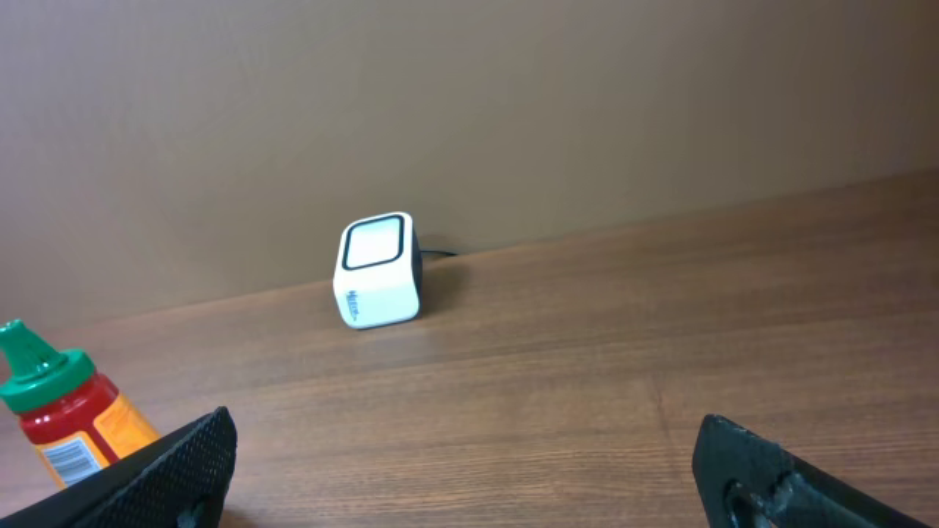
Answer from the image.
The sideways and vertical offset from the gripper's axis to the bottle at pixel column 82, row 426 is 21.1 centimeters left and 11.9 centimeters down.
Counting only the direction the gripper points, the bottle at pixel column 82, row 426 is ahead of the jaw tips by 12.5 centimeters.
